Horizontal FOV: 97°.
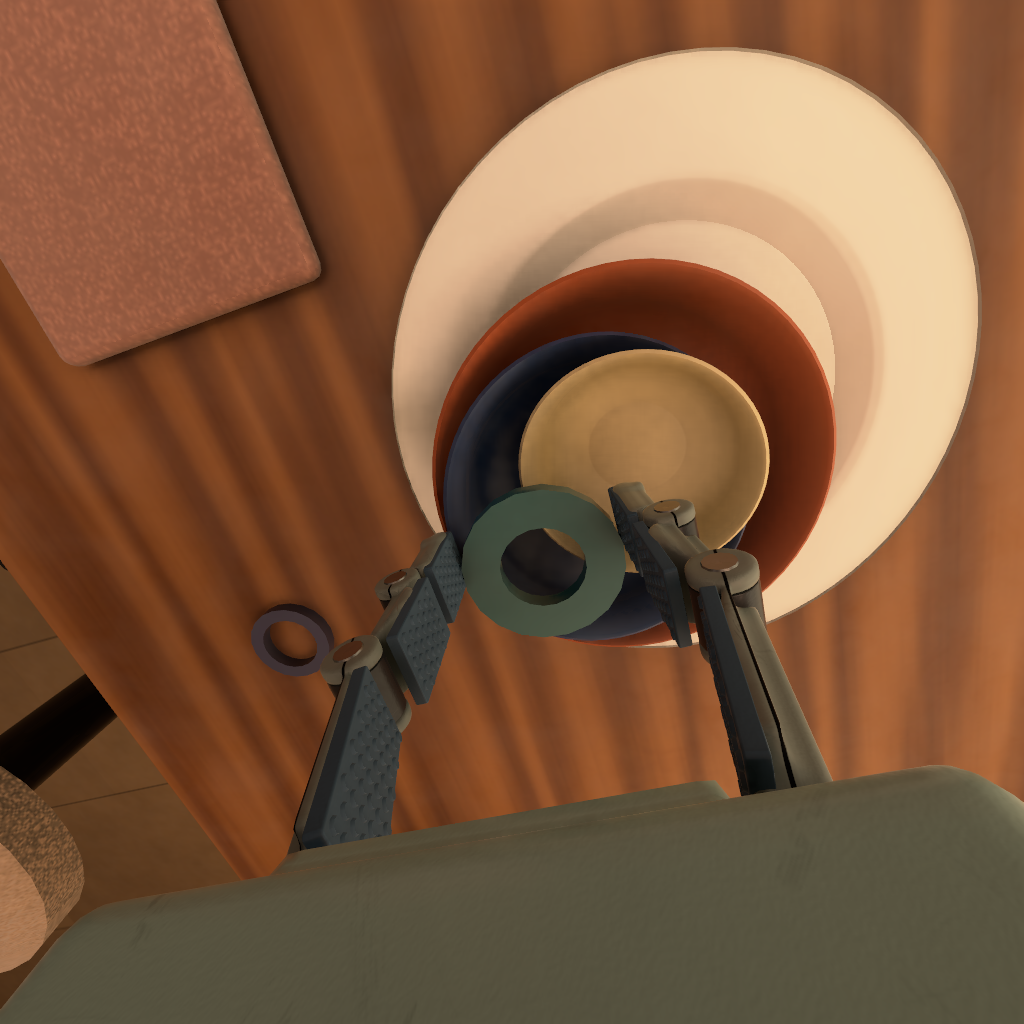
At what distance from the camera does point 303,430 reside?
0.25 meters

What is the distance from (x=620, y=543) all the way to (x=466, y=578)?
65 mm

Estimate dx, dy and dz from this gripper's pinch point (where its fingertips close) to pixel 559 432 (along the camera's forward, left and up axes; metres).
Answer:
(0.043, -0.014, 0.054)

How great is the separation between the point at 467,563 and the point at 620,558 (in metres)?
0.06

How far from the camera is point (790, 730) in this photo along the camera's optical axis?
0.227 feet

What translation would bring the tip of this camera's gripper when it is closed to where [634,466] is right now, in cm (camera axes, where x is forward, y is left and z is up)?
(4.8, -5.1, 3.9)

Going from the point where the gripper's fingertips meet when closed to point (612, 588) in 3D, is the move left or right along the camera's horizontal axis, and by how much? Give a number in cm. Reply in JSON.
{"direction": "right", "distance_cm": 3.3}

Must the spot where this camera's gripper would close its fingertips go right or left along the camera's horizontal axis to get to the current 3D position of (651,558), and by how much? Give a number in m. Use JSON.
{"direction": "right", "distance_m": 0.029}

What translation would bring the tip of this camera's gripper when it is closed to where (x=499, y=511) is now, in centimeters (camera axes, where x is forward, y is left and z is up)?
(0.8, 1.4, 1.7)

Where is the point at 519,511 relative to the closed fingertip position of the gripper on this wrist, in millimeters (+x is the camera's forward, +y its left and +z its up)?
(7, 6, 17)

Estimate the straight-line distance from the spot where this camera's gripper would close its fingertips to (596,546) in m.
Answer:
0.03

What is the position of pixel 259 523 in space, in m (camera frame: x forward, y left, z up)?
(0.273, 0.154, -0.007)

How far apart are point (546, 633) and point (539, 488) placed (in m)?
0.07

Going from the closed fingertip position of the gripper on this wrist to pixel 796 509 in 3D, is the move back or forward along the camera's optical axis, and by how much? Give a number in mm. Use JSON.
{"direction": "forward", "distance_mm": 32}

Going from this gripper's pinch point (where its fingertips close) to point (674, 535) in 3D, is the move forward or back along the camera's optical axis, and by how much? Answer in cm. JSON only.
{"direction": "back", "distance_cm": 4.1}

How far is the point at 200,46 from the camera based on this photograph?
18.4cm

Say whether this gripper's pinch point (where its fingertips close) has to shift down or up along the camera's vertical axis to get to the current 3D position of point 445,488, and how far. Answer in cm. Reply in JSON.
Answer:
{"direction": "up", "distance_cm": 2.7}

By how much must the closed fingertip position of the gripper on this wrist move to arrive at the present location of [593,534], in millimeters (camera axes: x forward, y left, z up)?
(9, -24, 8)

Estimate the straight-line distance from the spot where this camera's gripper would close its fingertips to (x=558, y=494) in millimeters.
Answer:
25

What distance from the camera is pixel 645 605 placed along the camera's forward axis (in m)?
0.22
